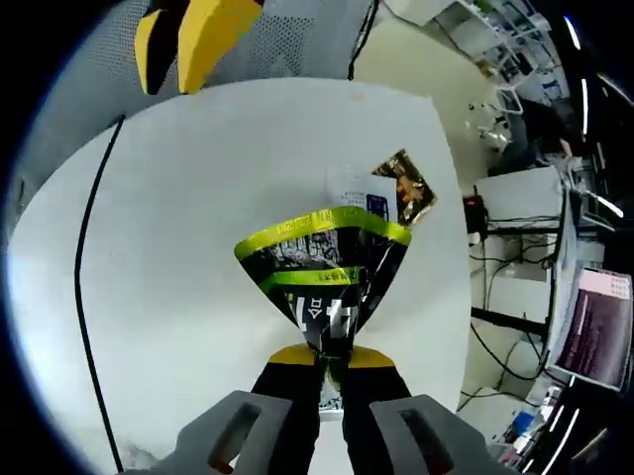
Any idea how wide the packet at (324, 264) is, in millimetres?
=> 70 millimetres
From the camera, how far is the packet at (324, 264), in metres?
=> 0.087 metres
